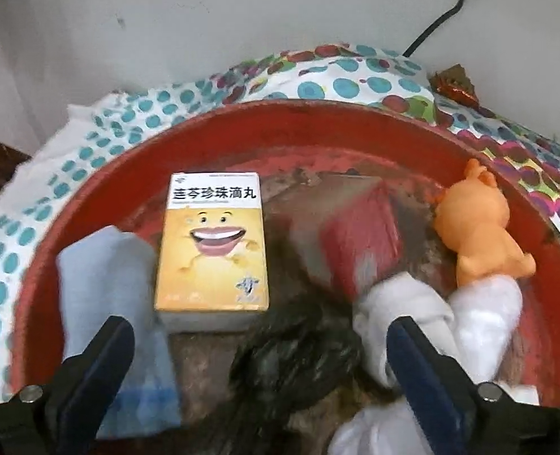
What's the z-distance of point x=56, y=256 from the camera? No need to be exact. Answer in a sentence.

The depth is 0.15 m.

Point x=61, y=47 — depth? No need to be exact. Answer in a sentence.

I'd estimate 0.54 m.

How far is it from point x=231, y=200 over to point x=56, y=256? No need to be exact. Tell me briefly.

Straight line: 0.10 m.

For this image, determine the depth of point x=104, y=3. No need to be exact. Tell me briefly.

Roughly 0.44 m from the viewpoint.

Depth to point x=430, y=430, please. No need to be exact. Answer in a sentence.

The camera is 0.07 m from point x=430, y=430.

